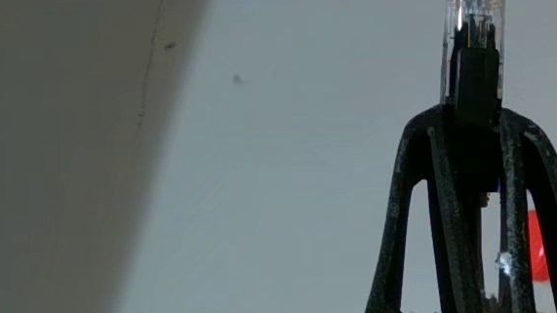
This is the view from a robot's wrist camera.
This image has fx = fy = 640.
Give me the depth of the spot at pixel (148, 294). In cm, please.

about 47.5 centimeters

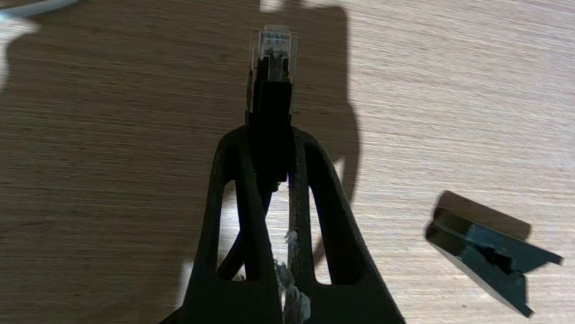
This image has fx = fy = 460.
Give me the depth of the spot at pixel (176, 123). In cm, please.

about 14.8 centimeters

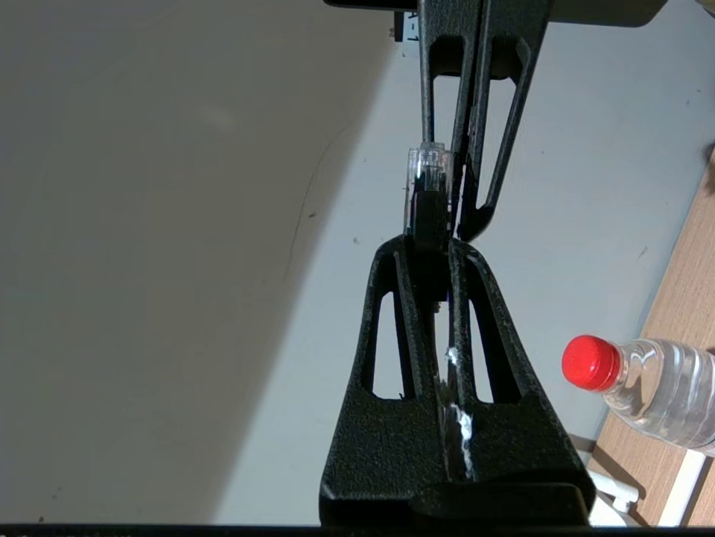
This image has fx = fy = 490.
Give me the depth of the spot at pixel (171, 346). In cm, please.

about 46.2 centimeters

